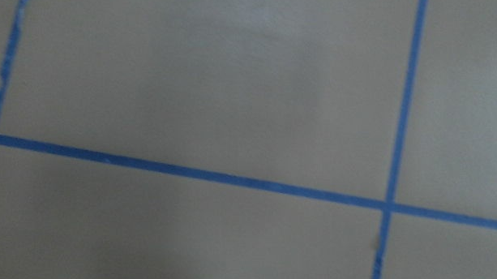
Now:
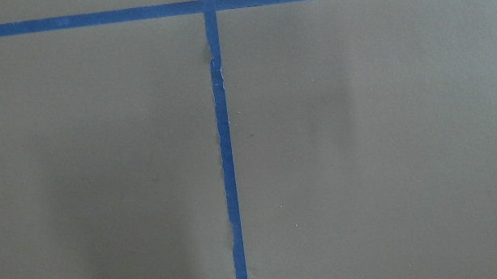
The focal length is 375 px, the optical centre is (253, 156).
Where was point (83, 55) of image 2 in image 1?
[283, 216]
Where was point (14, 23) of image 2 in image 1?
[237, 176]
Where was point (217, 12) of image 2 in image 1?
[393, 214]
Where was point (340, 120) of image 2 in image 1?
out of view
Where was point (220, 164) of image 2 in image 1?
out of view
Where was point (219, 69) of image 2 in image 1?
[381, 256]
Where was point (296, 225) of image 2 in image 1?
out of view
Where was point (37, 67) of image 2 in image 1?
[244, 215]
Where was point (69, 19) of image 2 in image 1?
[281, 185]
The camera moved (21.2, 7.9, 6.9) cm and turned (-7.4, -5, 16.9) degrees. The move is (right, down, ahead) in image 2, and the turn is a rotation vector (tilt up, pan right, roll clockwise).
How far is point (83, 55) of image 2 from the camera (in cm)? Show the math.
In image 1: (283, 216)
Lens distortion: small
Corrected for the turn = (283, 216) rotated by (7.4, 5, -16.9) degrees = (324, 152)
Disparity in x = 324 − 83 = 241 px
Pixels from centre = 324 − 253 = 71 px
Depth = (focal length × move right − pixels from centre × move ahead) ÷ disparity = (375 × 21.2 − 71 × 6.9) ÷ 241 = (7950 − 489.9) ÷ 241 = 7460.1 ÷ 241 = 31.0 cm
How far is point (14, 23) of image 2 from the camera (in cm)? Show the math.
In image 1: (237, 176)
Lens distortion: small
Corrected for the turn = (237, 176) rotated by (7.4, 5, -16.9) degrees = (269, 127)
Disparity in x = 269 − 14 = 255 px
Pixels from centre = 269 − 253 = 16 px
Depth = (focal length × move right − pixels from centre × move ahead) ÷ disparity = (375 × 21.2 − 16 × 6.9) ÷ 255 = (7950 − 110.4) ÷ 255 = 7839.6 ÷ 255 = 30.7 cm
